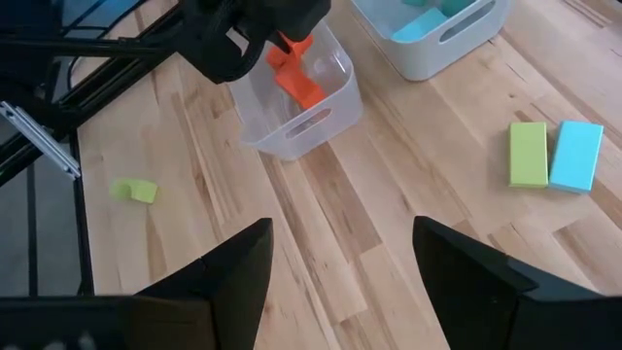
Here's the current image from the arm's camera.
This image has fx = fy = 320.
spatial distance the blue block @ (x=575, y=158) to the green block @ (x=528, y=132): 1.7 inches
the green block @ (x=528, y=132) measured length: 2.5 inches
